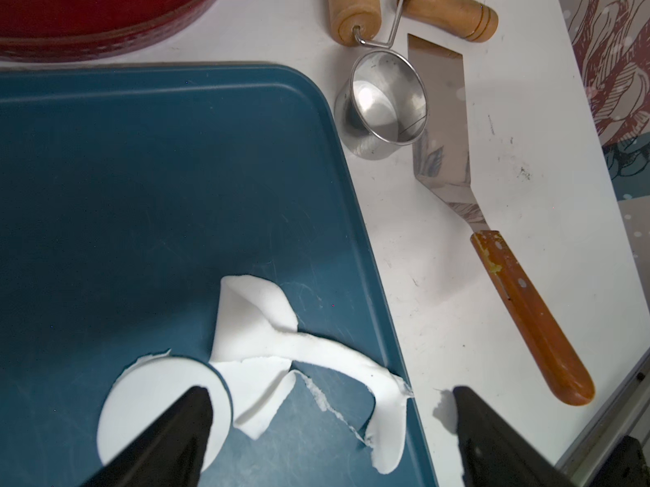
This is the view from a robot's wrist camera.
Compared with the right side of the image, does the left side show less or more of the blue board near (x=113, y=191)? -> More
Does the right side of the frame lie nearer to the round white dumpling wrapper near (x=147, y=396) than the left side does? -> No
